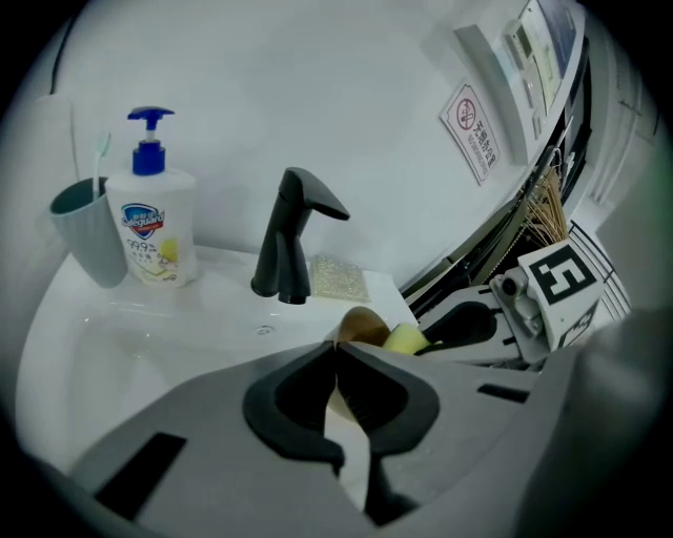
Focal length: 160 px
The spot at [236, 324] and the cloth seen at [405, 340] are 205 mm apart.
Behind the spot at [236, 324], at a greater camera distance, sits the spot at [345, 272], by 150 mm.
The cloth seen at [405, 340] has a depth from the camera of 139 mm.
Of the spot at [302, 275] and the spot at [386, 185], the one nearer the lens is the spot at [302, 275].
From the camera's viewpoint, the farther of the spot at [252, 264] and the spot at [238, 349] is the spot at [252, 264].
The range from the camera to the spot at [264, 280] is 210 mm.
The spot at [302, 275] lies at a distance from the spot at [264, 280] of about 109 mm.
